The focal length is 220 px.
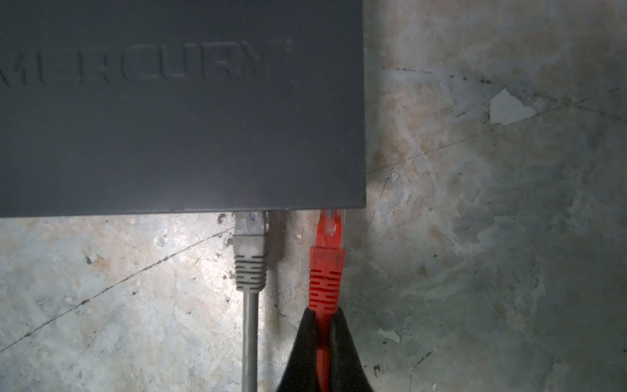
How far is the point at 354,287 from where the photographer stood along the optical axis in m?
0.104

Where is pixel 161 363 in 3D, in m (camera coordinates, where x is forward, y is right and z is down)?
(0.107, -0.078, 0.077)

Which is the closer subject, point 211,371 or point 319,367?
point 319,367

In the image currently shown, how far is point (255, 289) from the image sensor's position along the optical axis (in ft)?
0.297

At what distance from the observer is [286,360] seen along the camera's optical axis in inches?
4.17

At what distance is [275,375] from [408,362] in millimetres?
64

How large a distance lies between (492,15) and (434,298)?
4.87 inches

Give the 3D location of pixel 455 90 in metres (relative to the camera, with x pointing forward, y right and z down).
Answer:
(0.101, 0.060, -0.043)

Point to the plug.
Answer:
(327, 233)

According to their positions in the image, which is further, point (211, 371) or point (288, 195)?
point (211, 371)

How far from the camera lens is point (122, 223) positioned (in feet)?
0.344

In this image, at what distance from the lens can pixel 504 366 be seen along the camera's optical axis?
104mm

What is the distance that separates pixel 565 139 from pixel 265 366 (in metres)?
0.171

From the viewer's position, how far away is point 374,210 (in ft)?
0.337

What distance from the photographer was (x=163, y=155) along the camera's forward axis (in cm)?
8.0

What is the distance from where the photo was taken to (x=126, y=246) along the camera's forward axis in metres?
0.105

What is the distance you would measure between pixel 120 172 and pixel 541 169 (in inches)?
6.92

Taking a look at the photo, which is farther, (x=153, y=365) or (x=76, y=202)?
(x=153, y=365)
